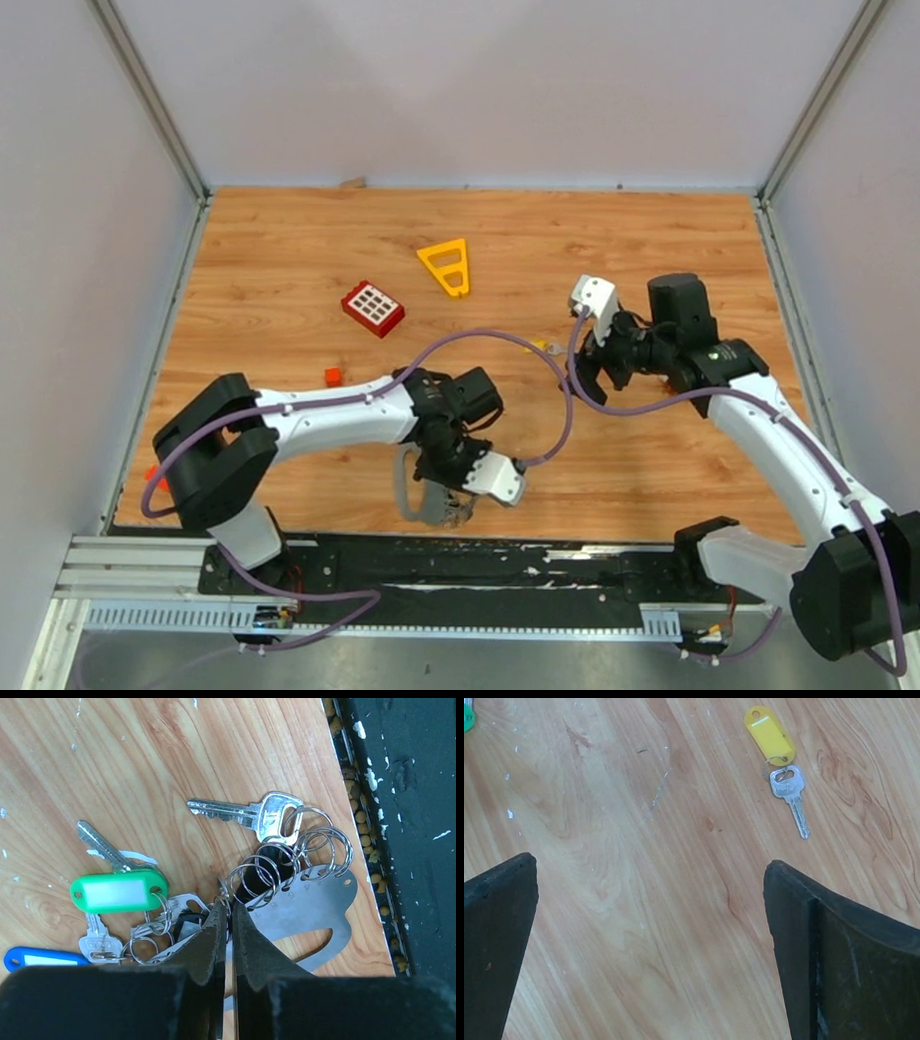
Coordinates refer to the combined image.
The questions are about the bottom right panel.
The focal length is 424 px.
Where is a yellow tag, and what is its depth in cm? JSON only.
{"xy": [770, 737], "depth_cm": 30.5}
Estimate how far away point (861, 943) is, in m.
0.07
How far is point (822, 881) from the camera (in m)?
0.30
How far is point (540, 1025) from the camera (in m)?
0.29
